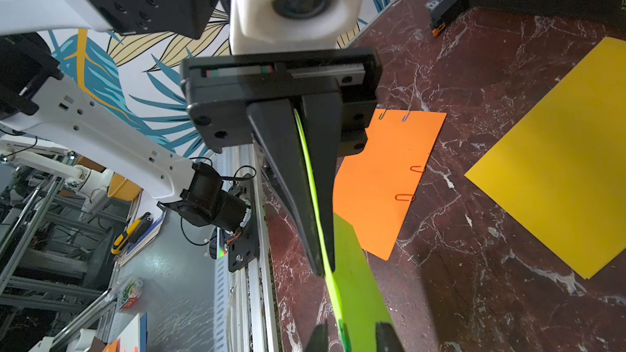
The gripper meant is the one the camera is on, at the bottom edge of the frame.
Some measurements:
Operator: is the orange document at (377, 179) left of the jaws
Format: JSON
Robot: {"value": false}
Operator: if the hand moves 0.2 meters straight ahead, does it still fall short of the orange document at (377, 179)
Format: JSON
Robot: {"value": true}
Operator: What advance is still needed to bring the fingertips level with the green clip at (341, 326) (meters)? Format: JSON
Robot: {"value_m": 0.011}
